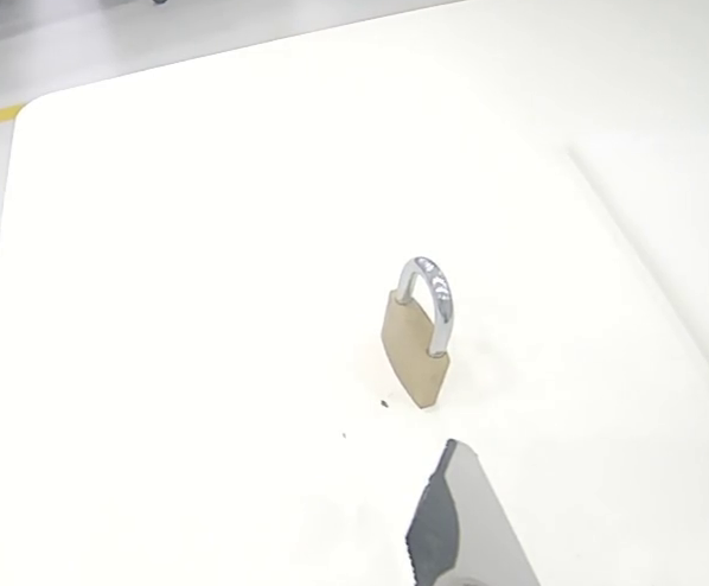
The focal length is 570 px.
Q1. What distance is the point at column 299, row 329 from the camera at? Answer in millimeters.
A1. 303 millimetres

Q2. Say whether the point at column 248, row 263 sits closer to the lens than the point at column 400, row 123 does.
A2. yes

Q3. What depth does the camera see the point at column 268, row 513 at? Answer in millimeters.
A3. 233 millimetres

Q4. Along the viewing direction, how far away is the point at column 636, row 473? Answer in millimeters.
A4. 257 millimetres

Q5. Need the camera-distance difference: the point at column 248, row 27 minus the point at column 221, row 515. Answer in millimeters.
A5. 1943 millimetres

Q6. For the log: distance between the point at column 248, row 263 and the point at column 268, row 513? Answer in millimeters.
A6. 152 millimetres

